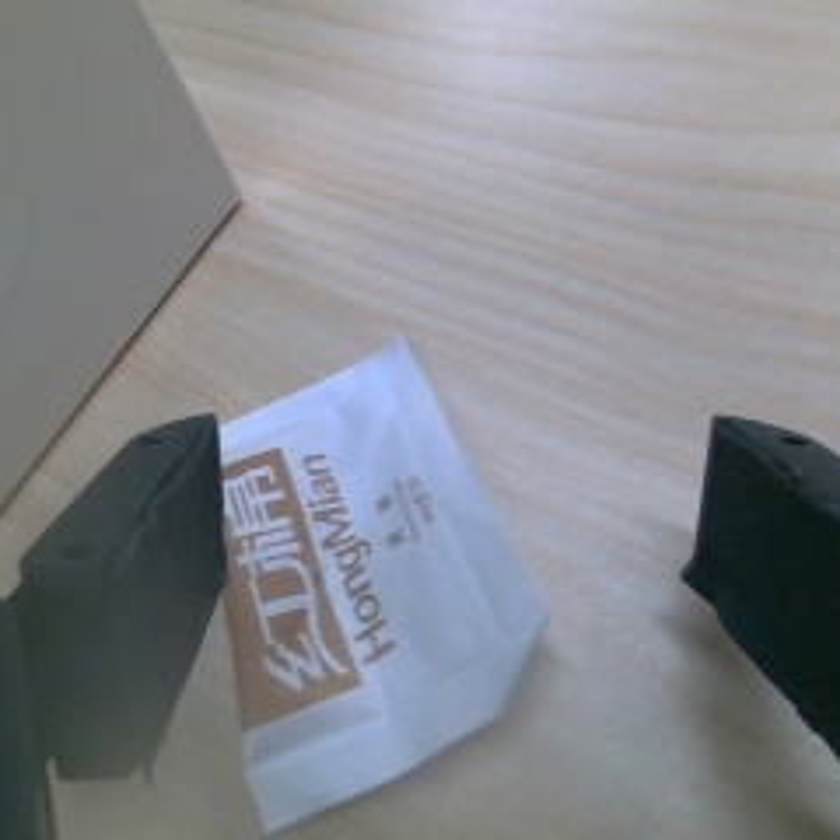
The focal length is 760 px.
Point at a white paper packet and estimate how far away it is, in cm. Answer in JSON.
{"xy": [383, 603], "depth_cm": 12.4}
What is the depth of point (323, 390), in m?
0.14
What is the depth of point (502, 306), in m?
0.15
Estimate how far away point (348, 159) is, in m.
0.17
